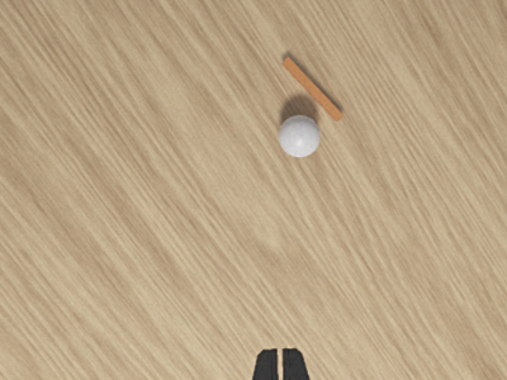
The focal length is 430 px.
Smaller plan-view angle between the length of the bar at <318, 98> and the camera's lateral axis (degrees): 45°
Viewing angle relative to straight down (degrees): 9°
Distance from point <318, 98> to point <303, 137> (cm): 5.0cm
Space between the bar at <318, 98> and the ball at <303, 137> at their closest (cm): 1.9cm
